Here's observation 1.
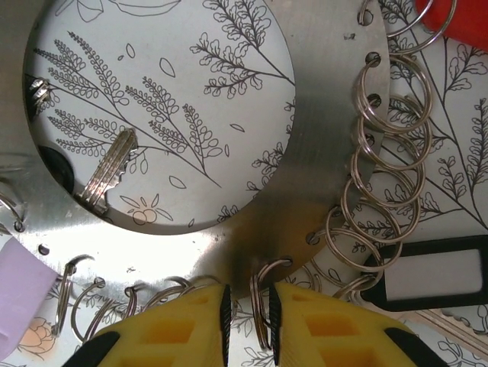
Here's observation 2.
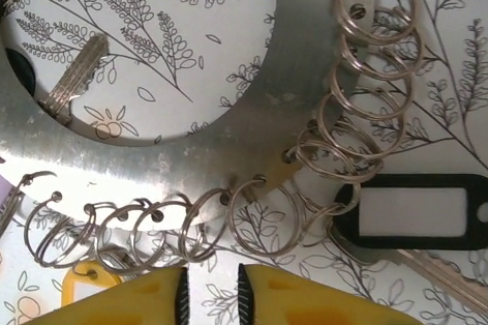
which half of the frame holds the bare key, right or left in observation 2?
right

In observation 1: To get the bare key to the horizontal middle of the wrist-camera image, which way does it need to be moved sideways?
right

